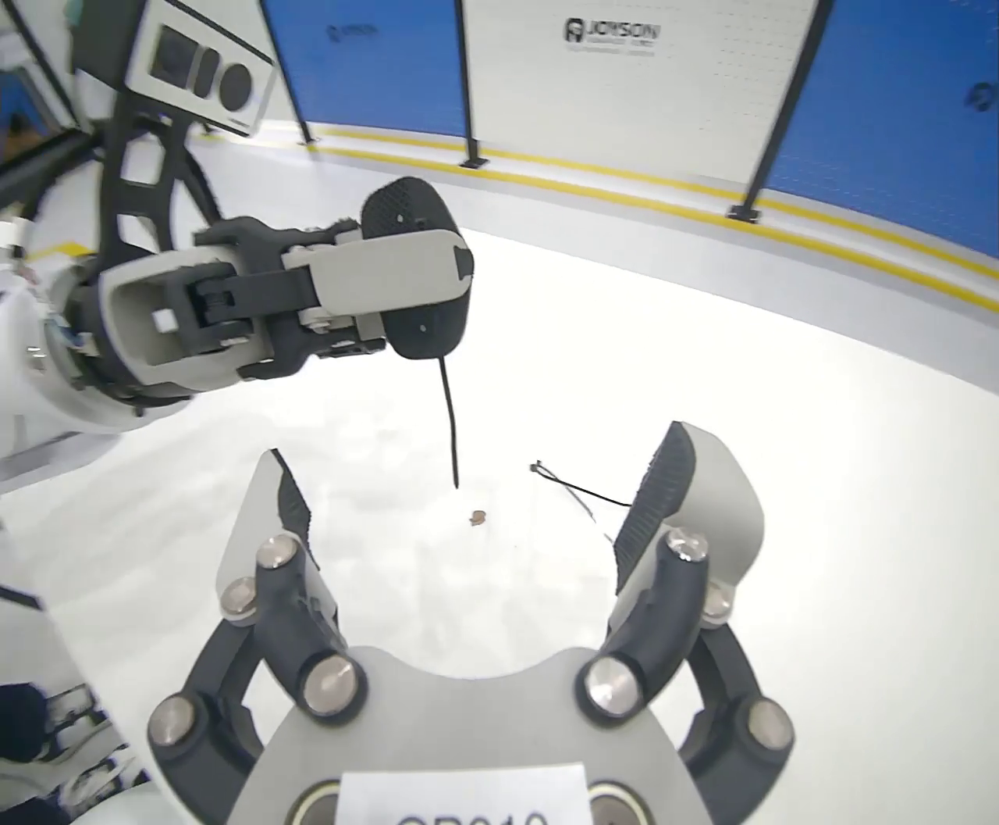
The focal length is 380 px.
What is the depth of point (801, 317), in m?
1.304
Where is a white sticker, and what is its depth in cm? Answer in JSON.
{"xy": [549, 794], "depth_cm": 5.0}
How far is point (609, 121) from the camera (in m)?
1.587
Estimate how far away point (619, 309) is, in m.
0.404
